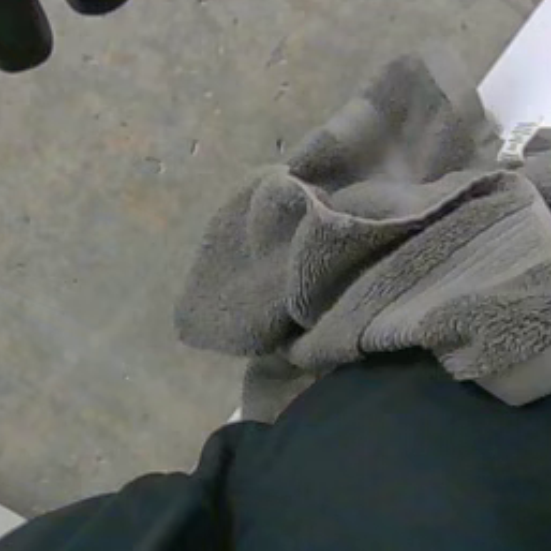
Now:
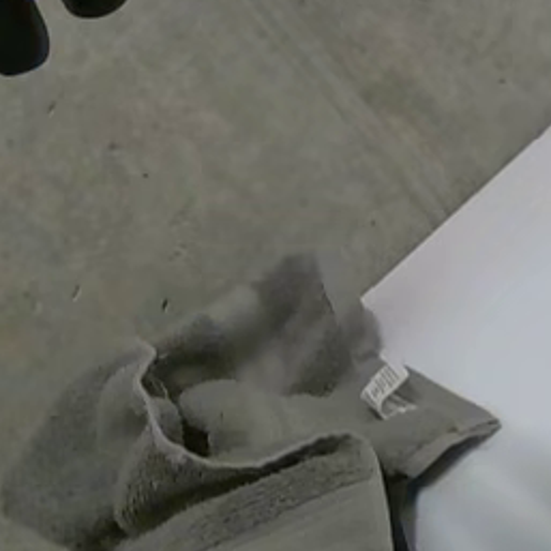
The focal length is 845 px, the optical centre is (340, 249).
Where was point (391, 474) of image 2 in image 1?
[550, 200]
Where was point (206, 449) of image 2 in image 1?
[361, 233]
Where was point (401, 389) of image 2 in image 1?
[535, 140]
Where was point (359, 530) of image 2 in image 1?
[534, 246]
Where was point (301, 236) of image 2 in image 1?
[396, 52]
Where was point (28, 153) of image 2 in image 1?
[121, 20]
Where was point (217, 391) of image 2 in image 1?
[355, 189]
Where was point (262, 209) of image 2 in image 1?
[353, 32]
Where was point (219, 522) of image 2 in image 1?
[395, 276]
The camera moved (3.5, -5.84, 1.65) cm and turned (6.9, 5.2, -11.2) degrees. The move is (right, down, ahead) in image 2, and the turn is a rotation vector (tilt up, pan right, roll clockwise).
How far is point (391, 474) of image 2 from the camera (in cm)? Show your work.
In image 1: (550, 200)
Lens distortion: small
Corrected for the turn = (550, 200) rotated by (-6.9, -5.2, 11.2) degrees = (467, 335)
Shift in y = 335 - 474 = -139 px
Pixels from centre = 335 - 249 = 86 px
Depth = (focal length × move down - pixels from centre × move ahead) / shift = (845 × (-5.84) - 86 × 1.65) / (-139) = (-4934.8 - 141.9) / (-139) = -5076.7 / (-139) = 36.5 cm
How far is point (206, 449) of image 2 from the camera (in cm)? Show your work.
In image 1: (361, 233)
Lens distortion: small
Corrected for the turn = (361, 233) rotated by (-6.9, -5.2, 11.2) degrees = (277, 331)
Shift in y = 331 - 449 = -118 px
Pixels from centre = 331 - 249 = 82 px
Depth = (focal length × move down - pixels from centre × move ahead) / shift = (845 × (-5.84) - 82 × 1.65) / (-118) = (-4934.8 - 135.3) / (-118) = -5070.1 / (-118) = 43.0 cm
